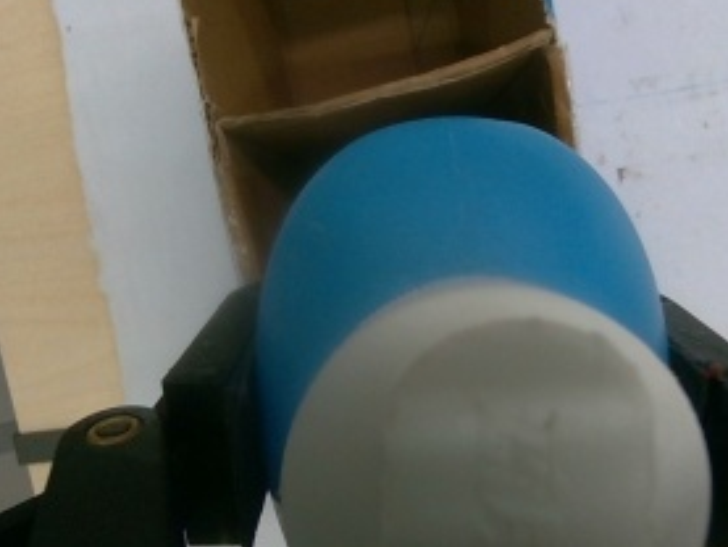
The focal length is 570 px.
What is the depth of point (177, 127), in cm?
33.1
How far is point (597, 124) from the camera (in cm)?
31.2
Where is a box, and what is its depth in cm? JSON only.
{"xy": [342, 51], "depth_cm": 30.9}
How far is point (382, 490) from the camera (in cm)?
5.4
